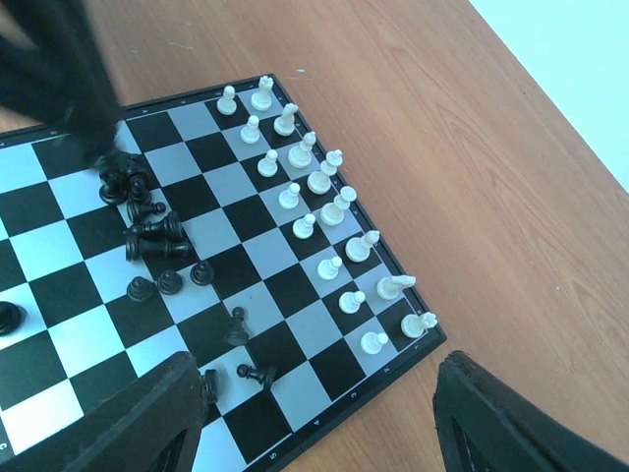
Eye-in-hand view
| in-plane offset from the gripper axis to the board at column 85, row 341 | Left 13.7 cm; down 8.1 cm. |
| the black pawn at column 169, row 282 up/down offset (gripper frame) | Down 5.7 cm. |
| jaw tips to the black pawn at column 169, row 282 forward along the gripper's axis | 12.8 cm. |
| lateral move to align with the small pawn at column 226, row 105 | Left 7.9 cm. |
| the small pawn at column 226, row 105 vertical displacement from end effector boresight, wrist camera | Up 3.1 cm. |
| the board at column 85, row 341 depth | 22.3 cm. |
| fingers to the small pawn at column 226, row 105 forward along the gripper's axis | 26.0 cm. |
